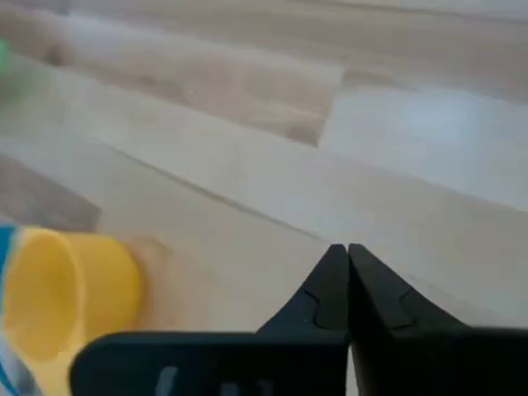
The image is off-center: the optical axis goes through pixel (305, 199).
Describe the yellow plastic measuring cup's position with the gripper's fingertips as the reference point: three values x, y, z in centimetres, camera axes x forward, y right, z up.

[10.6, -16.8, -4.7]

